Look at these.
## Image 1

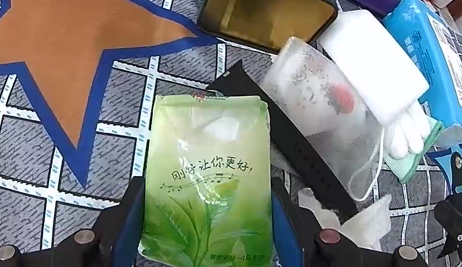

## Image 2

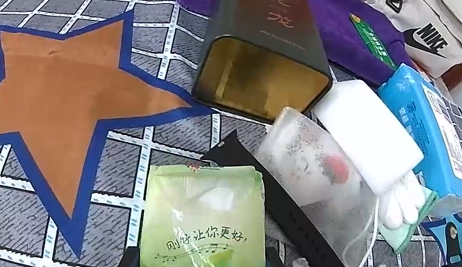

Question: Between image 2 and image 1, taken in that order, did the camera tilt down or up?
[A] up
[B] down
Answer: [B]

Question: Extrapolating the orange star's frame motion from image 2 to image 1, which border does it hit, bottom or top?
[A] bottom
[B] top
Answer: [B]

